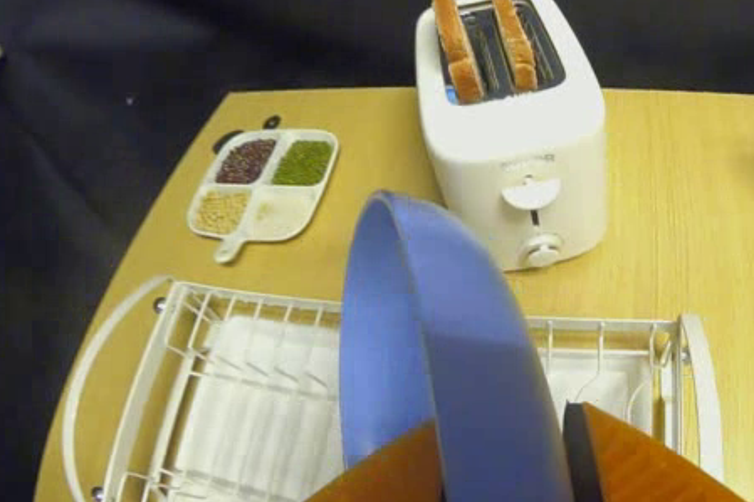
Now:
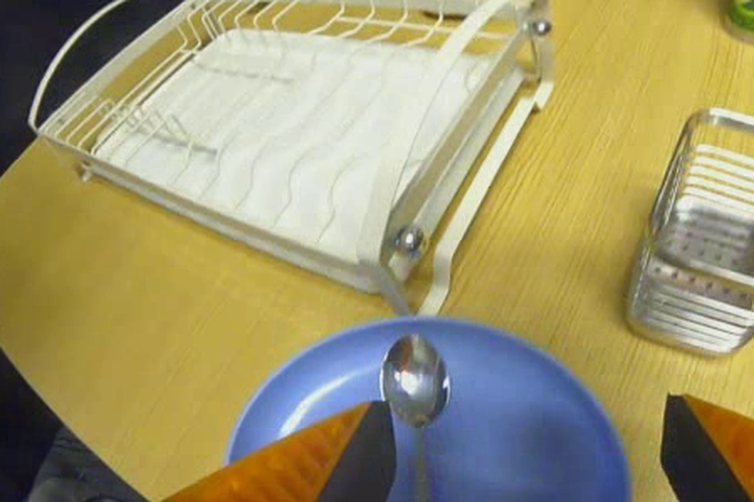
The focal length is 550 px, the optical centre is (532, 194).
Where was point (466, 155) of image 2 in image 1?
hidden
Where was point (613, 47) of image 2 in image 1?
[721, 275]
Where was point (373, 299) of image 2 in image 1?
out of view
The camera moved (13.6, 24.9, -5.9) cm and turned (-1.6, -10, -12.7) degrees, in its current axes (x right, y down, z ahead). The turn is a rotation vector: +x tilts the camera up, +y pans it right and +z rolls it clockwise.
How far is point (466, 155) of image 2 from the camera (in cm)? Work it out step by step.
Same point in image 1: hidden, so can't triangulate
Depth ≈ 35.3 cm
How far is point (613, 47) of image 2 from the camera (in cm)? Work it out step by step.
Same point in image 1: (721, 275)
Lens distortion: too large to triangulate
Depth ≈ 45.6 cm
